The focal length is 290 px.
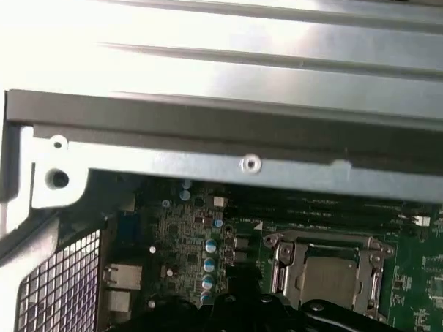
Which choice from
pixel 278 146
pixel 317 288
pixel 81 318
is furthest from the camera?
pixel 317 288

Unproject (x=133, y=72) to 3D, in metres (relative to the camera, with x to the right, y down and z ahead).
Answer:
(-0.072, -0.076, 0.237)

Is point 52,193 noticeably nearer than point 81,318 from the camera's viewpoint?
Yes

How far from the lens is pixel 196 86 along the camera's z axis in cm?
24.1

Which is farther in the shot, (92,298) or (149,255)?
(149,255)

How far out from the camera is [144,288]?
23.1cm

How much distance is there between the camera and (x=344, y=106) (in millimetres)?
242

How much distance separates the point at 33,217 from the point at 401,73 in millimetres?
277

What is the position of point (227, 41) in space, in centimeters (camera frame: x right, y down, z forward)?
(0.5, -10.3, 23.9)

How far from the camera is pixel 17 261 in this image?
0.091 metres

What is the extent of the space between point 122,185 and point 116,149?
0.266 ft

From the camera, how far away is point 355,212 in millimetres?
224

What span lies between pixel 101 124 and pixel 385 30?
260 mm

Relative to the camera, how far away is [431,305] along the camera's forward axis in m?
0.228

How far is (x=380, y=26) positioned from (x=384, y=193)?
22.8 centimetres

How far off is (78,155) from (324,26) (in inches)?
9.31

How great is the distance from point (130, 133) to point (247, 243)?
0.549 feet

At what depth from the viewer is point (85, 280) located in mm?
175

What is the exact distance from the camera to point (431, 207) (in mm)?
224

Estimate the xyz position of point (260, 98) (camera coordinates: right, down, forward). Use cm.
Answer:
(3.3, -5.6, 24.3)

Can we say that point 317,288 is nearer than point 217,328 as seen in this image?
No

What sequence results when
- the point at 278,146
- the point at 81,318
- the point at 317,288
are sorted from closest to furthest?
the point at 278,146 < the point at 81,318 < the point at 317,288

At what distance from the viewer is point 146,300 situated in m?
0.226
